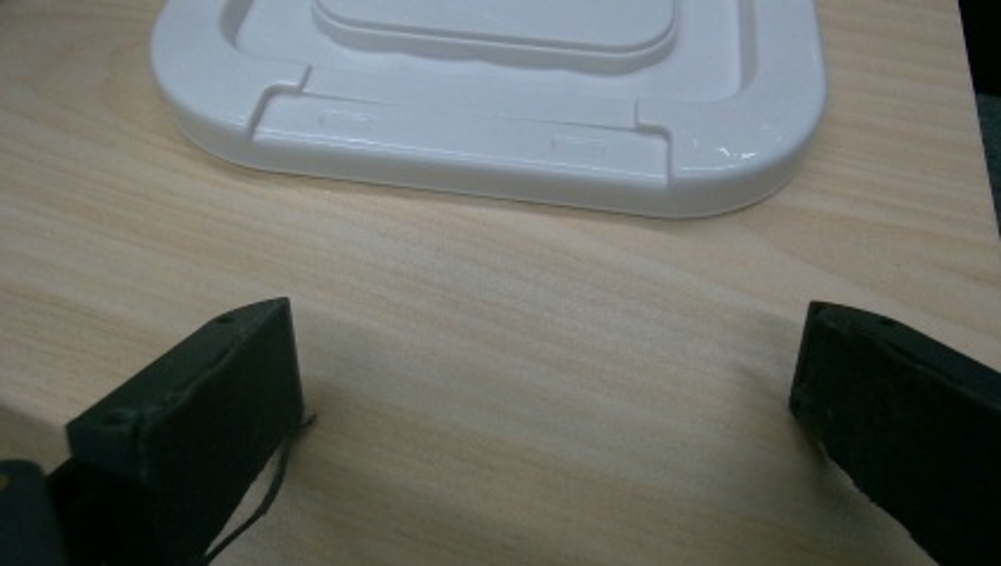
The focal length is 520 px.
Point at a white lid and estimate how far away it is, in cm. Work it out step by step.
Position in the image: (633, 107)
Opposite edges: (175, 108), (822, 108)
Size in pixels = 822 - 175 = 647 px
Physical size ≈ 14.8 cm
Depth = focal length * physical size / size in pixels = 520 * 14.8 / 647 = 11.9 cm
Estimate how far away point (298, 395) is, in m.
0.082
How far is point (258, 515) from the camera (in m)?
0.089
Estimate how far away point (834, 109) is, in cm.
13.3
